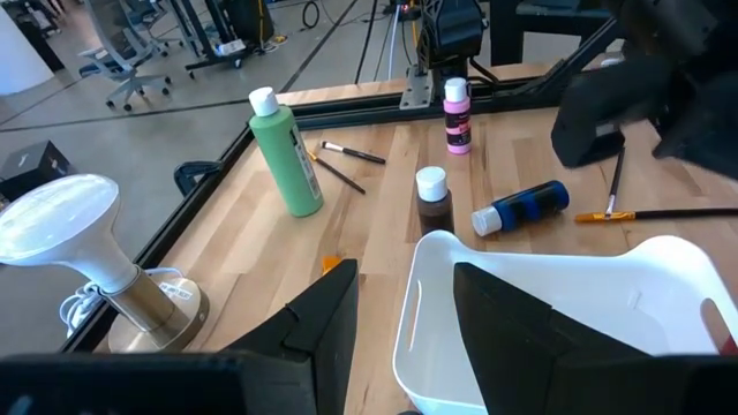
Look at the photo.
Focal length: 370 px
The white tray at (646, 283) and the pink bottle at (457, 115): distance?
Somewhere around 29.0 centimetres.
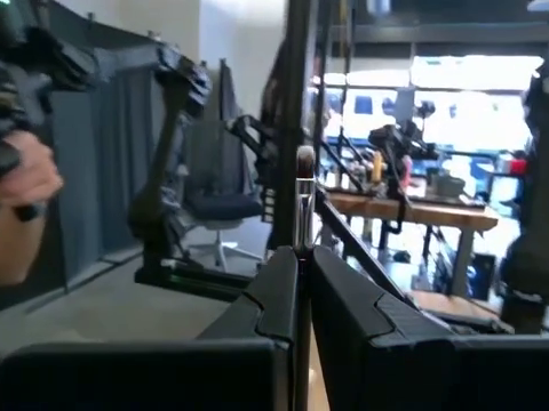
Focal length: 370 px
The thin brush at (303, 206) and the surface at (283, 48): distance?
Somewhere around 48.3 centimetres.
